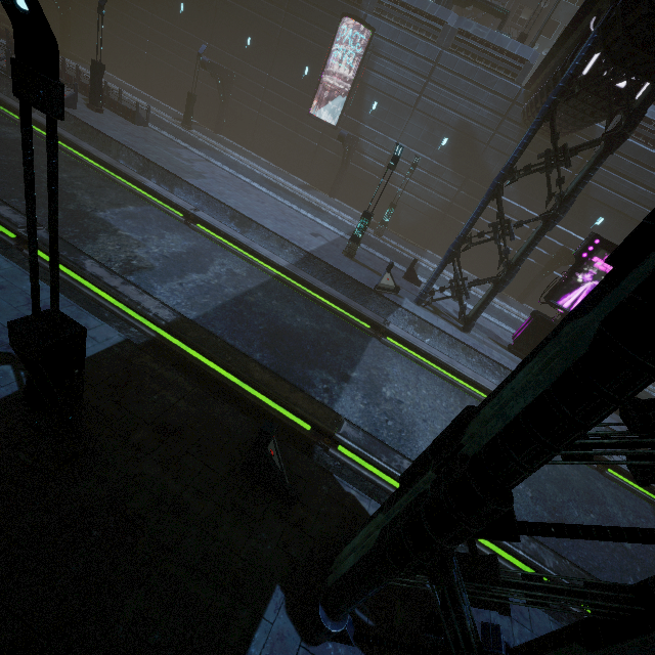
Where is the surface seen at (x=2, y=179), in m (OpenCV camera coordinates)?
(-11.68, -5.32, 11.77)

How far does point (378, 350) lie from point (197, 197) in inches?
463

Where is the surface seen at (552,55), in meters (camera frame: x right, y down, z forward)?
(11.15, -13.48, 16.25)

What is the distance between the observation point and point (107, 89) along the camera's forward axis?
20312mm

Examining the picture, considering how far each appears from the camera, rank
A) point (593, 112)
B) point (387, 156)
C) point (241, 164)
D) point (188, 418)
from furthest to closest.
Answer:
point (387, 156)
point (241, 164)
point (593, 112)
point (188, 418)

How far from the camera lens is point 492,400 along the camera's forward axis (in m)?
2.97

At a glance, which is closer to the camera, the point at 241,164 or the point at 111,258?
the point at 111,258

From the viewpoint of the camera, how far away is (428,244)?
90.6ft

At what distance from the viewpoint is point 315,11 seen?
2392cm

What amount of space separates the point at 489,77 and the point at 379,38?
8.25 m

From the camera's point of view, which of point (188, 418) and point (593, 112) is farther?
point (593, 112)

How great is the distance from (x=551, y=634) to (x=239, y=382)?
23.5ft

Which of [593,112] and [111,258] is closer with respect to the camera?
[111,258]

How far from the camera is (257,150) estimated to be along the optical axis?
29.5 m

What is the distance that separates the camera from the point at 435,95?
76.8ft

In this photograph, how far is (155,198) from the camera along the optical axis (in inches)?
601

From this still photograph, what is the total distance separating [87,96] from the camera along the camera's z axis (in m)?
21.0

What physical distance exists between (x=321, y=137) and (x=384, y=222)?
10.1 metres

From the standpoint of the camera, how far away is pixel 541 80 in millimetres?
17906

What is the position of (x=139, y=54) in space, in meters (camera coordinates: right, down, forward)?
(-16.95, -24.62, 29.56)

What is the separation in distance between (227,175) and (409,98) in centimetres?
1474

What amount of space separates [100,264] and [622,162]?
2984 centimetres

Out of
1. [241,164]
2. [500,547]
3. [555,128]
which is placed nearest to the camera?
[500,547]
